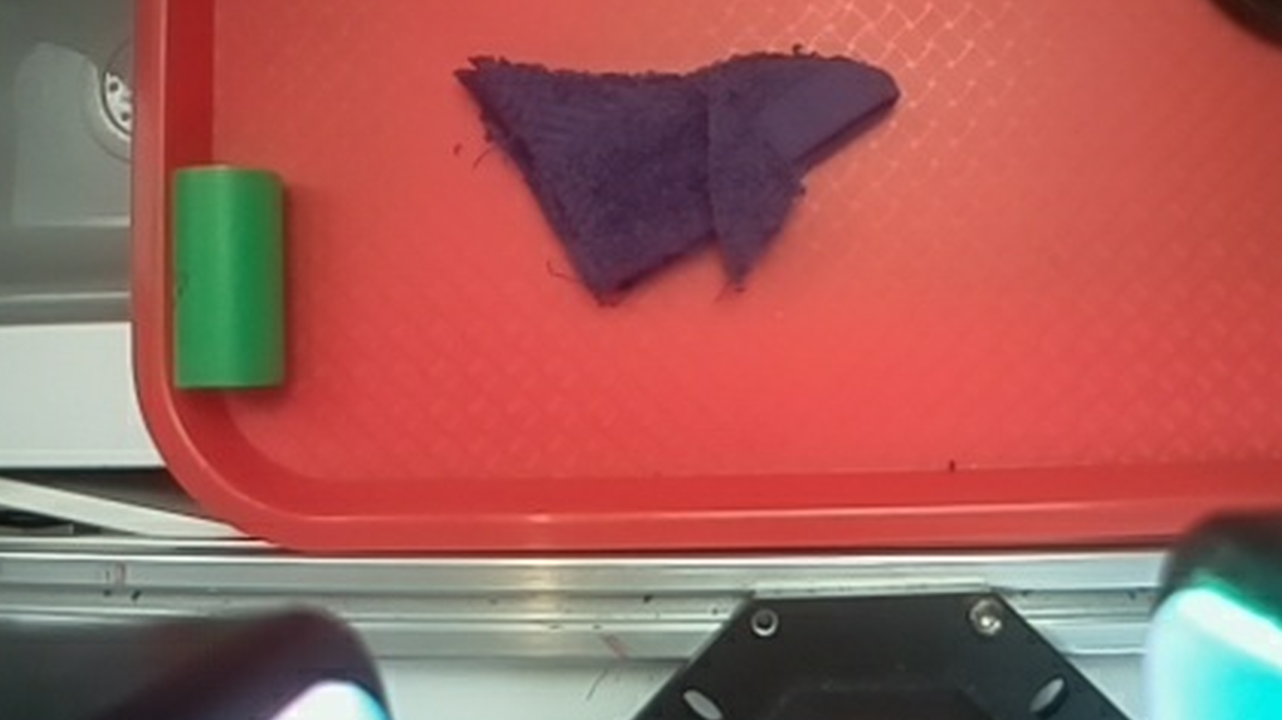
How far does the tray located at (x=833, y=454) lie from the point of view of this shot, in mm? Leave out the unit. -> 287
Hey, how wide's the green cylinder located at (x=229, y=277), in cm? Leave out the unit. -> 2.8
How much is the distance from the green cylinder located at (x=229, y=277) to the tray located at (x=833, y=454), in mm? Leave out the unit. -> 172
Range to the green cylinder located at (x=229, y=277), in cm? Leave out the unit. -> 26.5
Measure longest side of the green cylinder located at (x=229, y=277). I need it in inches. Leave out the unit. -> 2.3
